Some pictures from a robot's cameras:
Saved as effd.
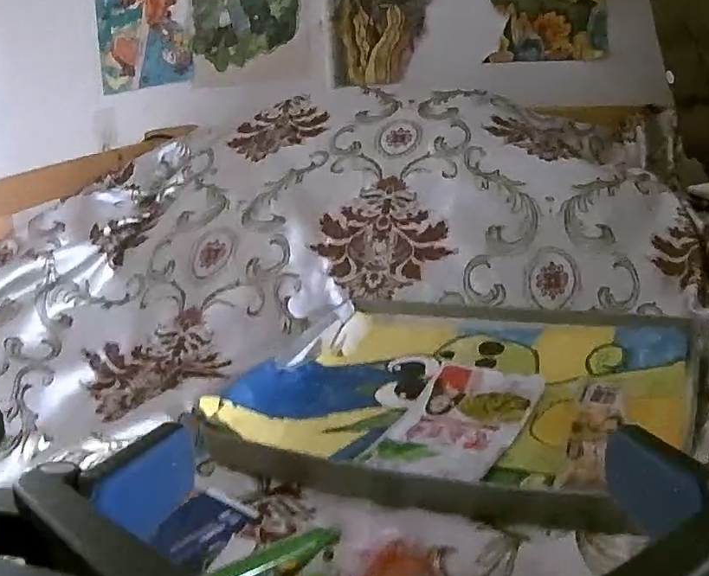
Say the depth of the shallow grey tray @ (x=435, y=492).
38.1 cm

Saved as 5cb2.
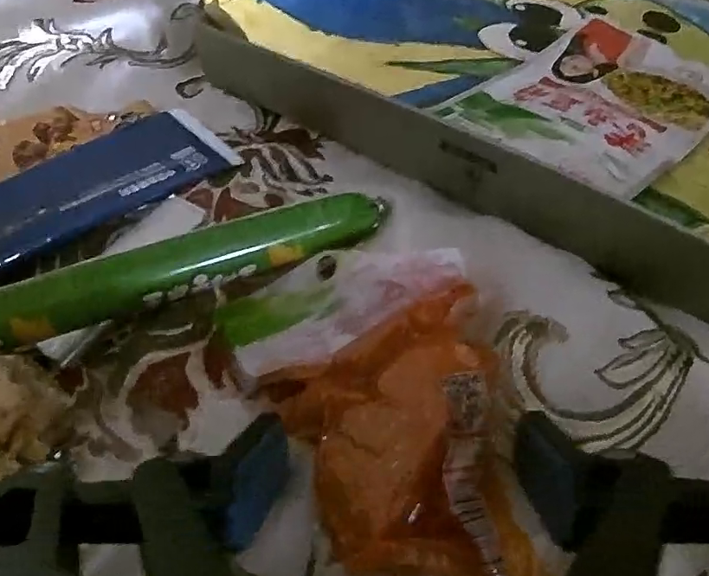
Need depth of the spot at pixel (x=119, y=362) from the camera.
18.2 cm

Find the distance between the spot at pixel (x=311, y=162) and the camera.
24.5 cm

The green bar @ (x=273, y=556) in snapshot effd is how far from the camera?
35.0 cm

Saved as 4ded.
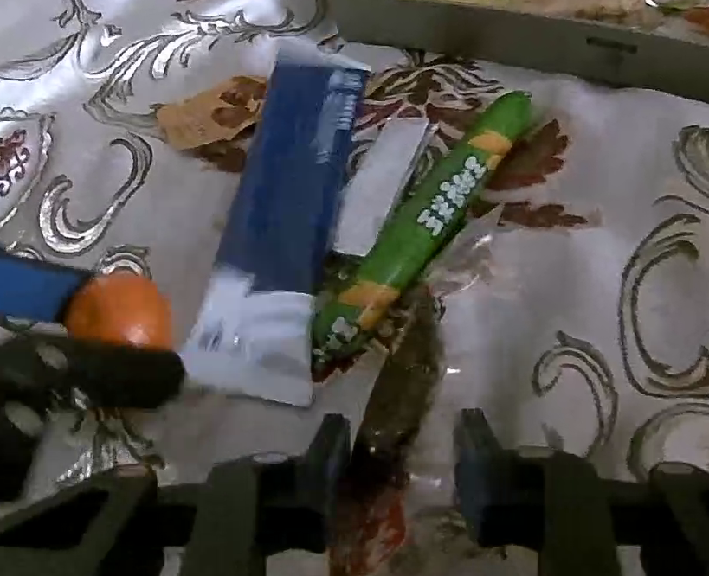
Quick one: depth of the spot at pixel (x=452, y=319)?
20.7 cm

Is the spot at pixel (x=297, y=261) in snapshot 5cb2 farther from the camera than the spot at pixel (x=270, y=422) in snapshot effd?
no

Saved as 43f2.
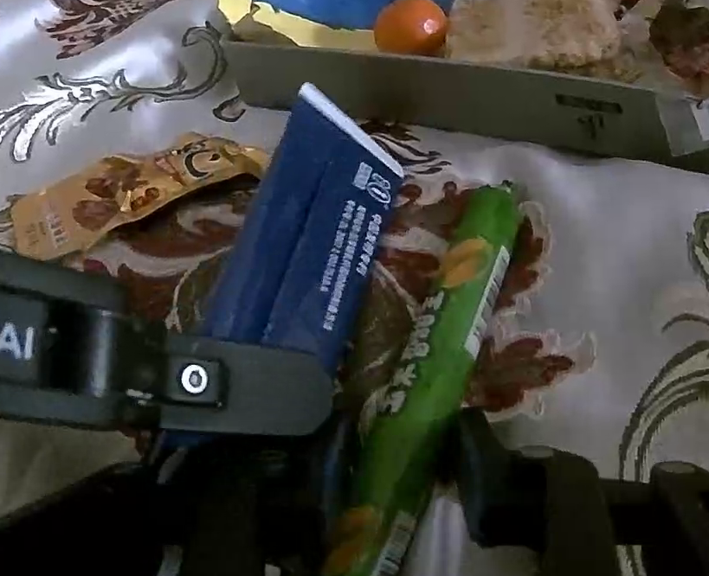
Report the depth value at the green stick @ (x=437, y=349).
15.1 cm

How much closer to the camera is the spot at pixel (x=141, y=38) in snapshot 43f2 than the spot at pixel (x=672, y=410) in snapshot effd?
13.6 cm

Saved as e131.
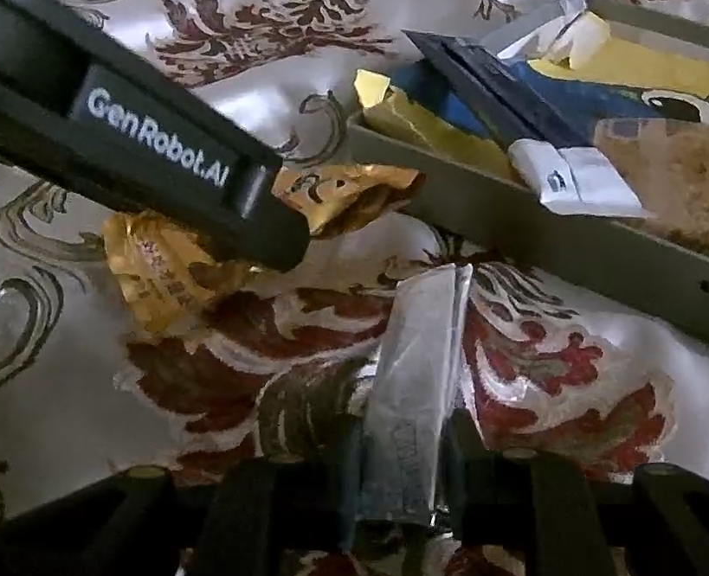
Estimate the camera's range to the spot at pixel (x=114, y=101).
8.8 cm

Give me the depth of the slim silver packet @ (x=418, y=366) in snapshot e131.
14.6 cm

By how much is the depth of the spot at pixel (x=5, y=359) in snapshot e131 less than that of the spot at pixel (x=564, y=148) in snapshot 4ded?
7.5 cm

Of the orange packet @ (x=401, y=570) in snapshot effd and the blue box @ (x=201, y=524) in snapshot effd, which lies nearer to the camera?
the orange packet

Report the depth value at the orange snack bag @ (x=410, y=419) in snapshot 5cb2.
14.5 cm

